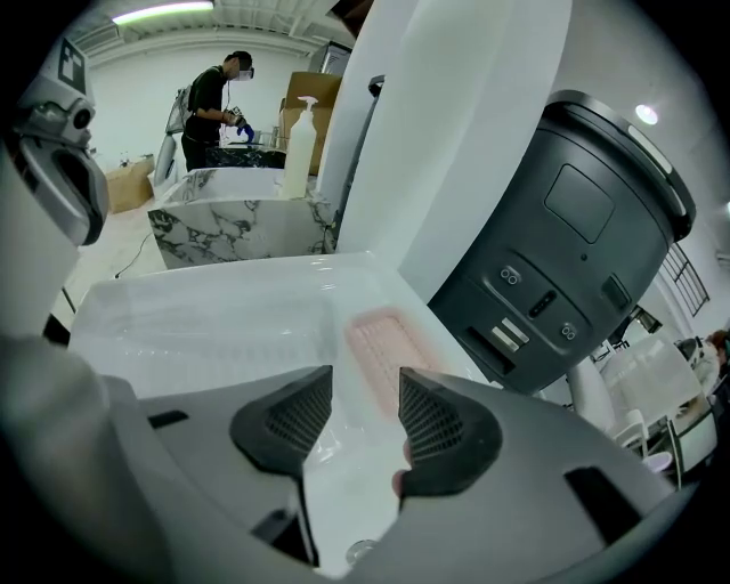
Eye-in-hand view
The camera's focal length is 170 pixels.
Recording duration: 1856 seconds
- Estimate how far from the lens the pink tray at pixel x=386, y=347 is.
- Roughly 19.9 centimeters.
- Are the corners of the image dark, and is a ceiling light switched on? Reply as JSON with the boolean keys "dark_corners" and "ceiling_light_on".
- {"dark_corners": true, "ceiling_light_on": true}
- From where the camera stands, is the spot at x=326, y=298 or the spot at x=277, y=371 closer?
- The spot at x=277, y=371.
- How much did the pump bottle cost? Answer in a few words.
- Can't tell from the photo.
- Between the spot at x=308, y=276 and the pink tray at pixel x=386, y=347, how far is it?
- Roughly 14.1 centimeters.
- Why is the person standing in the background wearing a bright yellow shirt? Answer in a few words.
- The shirt is black, not yellow.
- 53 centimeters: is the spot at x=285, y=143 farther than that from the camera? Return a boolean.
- True
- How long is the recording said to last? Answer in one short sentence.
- The recording lasts 1856 seconds.
